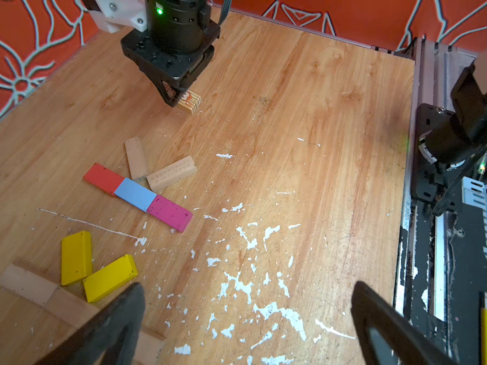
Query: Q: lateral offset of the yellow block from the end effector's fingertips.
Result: left 229 millimeters
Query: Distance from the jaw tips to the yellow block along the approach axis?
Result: 136 millimeters
